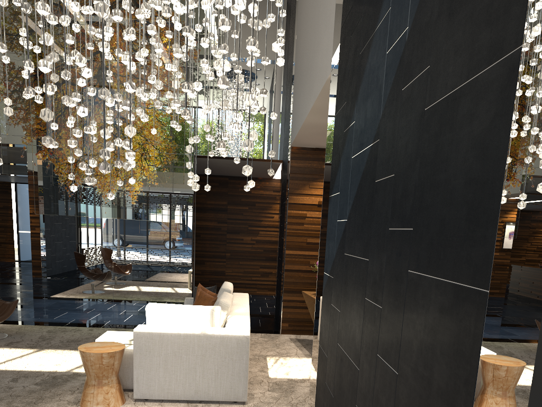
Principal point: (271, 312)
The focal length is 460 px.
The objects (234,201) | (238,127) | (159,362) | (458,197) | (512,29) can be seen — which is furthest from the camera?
(234,201)

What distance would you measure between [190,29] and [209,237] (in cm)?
958

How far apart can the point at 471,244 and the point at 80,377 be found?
439 cm

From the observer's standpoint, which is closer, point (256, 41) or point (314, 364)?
point (256, 41)

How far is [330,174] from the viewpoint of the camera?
333 centimetres

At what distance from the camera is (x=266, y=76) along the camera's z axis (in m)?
7.69

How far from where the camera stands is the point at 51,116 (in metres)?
1.67

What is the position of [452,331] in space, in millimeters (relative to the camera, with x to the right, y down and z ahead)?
(521, 52, 1307)

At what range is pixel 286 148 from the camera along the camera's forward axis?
24.2 ft

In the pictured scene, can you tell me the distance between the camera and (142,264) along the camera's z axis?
816 cm

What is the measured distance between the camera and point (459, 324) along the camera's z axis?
1.27 metres

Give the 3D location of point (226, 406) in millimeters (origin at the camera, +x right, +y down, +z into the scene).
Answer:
(-400, 845, 4130)

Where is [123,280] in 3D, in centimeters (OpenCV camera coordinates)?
(-265, -59, 819)

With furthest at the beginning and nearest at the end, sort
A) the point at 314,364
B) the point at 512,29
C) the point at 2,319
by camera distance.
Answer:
1. the point at 2,319
2. the point at 314,364
3. the point at 512,29

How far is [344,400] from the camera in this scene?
8.55 feet

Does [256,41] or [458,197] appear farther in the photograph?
[256,41]

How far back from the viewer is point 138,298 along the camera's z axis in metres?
8.26

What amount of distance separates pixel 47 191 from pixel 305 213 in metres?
3.93

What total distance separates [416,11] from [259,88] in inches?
261

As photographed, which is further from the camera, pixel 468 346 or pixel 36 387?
pixel 36 387

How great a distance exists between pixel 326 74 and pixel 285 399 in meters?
2.85

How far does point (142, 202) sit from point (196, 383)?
4877mm

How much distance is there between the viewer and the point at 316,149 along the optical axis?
6.62 metres
